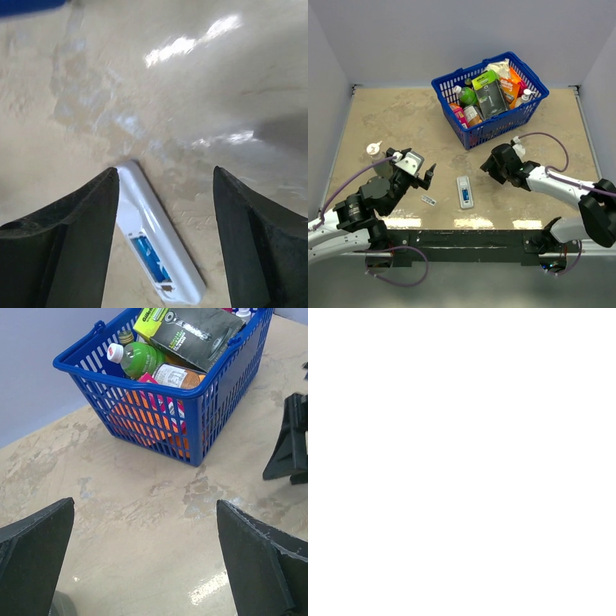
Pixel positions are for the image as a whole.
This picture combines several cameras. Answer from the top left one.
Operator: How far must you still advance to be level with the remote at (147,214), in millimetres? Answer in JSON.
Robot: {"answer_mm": 14}
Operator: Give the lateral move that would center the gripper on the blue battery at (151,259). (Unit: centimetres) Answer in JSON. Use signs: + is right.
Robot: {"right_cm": -1.2}
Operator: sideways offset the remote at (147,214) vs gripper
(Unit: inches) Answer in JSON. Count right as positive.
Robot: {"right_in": -0.5}
